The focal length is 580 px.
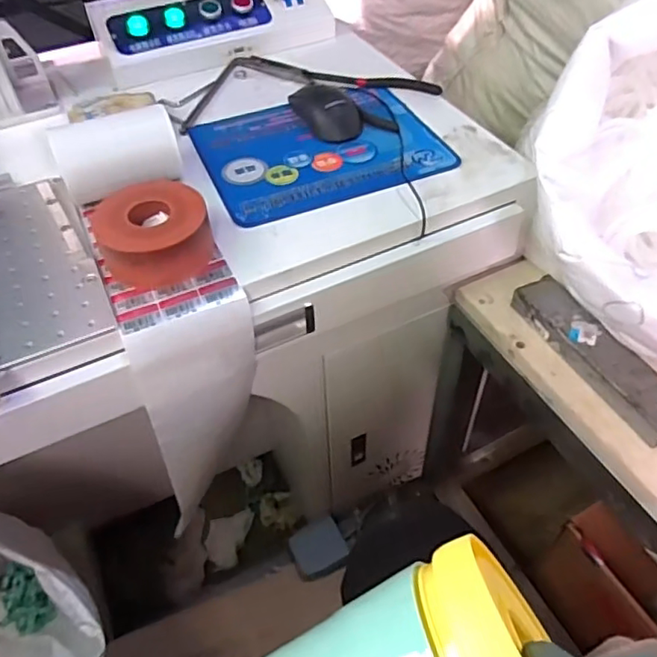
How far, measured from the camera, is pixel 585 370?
57.0 centimetres

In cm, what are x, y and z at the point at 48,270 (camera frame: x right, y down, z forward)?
(-25.4, -5.3, 52.7)

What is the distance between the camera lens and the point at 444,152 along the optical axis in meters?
0.641

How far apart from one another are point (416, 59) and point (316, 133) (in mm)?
815

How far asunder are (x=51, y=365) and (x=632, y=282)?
0.455 meters

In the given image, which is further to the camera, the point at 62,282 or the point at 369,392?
the point at 369,392

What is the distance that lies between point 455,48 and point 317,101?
0.547 meters

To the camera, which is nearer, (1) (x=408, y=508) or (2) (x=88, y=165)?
(1) (x=408, y=508)

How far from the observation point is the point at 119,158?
0.568 m

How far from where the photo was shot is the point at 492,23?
1.014 m

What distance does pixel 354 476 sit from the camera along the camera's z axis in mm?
895

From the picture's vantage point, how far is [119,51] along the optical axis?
0.752 m

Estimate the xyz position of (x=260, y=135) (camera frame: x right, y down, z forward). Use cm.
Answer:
(-7.9, -22.4, 67.5)

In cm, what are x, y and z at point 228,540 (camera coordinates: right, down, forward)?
(-18.5, 39.0, 106.9)

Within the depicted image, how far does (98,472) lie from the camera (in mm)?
965

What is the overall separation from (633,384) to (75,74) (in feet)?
2.650

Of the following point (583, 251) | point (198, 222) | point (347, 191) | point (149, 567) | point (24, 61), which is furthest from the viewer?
point (149, 567)

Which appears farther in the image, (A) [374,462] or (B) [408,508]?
(A) [374,462]

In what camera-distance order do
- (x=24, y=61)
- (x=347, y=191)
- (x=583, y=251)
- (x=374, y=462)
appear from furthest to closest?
(x=374, y=462) > (x=24, y=61) > (x=347, y=191) > (x=583, y=251)

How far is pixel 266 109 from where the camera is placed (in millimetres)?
719

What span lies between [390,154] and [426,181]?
5.4 centimetres

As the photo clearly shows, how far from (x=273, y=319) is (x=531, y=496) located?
74.1cm

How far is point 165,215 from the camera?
52.5cm
